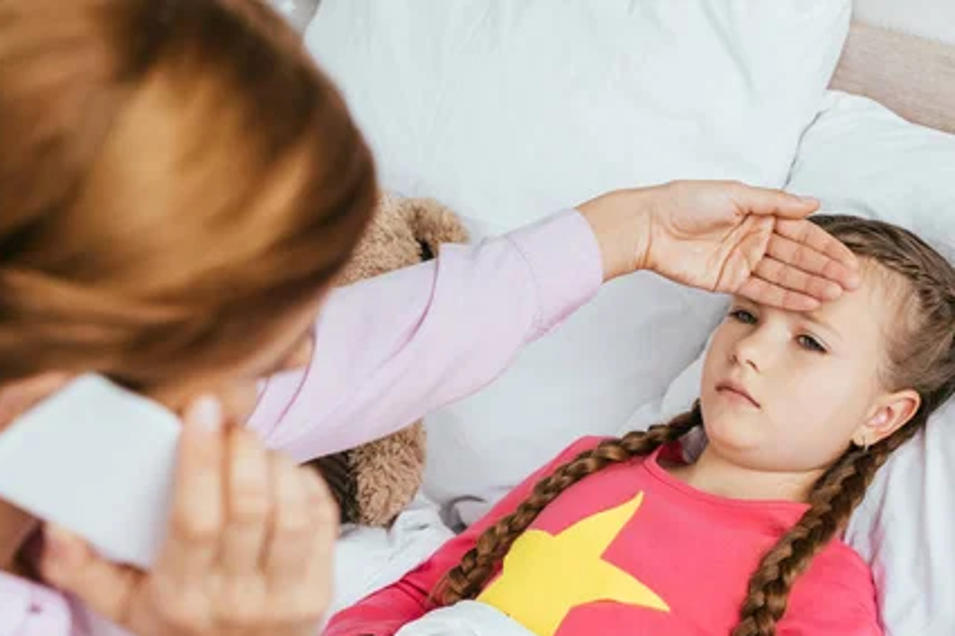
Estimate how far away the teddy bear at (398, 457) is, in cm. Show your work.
Opposite edges: (415, 197), (352, 525)
True size ≈ 38.9 cm
Apparent size = √((415 − 352)² + (525 − 197)²) = 334 px
Focal length ≈ 1230 px
Distance = focal length × true size ÷ apparent size = 1230 × 38.9 ÷ 334 = 143.3 cm
